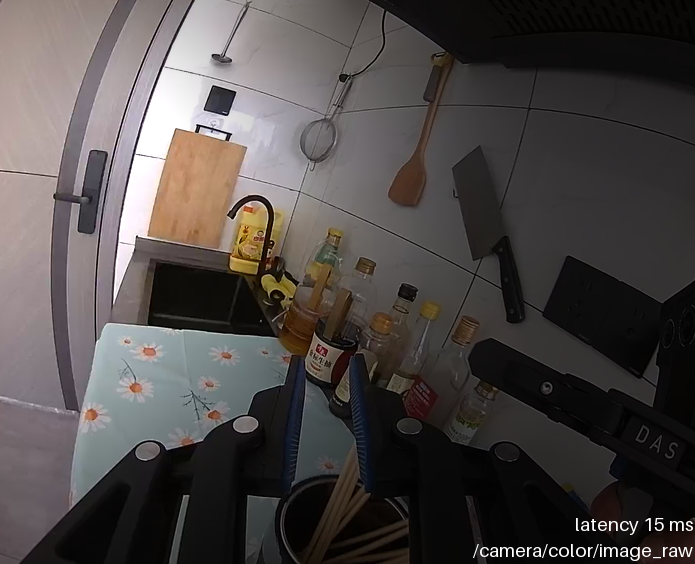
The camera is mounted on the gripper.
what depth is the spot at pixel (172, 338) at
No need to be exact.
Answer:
56 centimeters.
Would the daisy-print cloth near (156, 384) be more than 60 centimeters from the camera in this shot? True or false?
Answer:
False.
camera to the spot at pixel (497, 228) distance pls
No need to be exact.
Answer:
44 centimeters.
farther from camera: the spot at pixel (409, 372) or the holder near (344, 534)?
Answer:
The spot at pixel (409, 372).
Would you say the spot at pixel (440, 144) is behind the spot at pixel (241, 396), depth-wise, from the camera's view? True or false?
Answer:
True.
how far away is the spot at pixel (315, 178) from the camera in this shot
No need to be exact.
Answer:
103 centimeters.
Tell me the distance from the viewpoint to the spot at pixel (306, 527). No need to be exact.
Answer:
21 centimeters.
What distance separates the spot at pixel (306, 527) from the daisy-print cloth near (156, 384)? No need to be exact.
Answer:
36 centimeters.
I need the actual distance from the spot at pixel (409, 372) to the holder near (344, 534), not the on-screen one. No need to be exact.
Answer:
31 centimeters.
